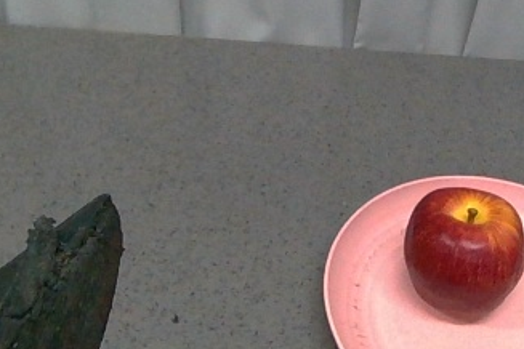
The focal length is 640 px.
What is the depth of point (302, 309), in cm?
43.1
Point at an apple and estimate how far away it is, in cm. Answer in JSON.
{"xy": [463, 245], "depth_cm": 39.2}
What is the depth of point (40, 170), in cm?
54.2
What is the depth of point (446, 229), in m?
0.400
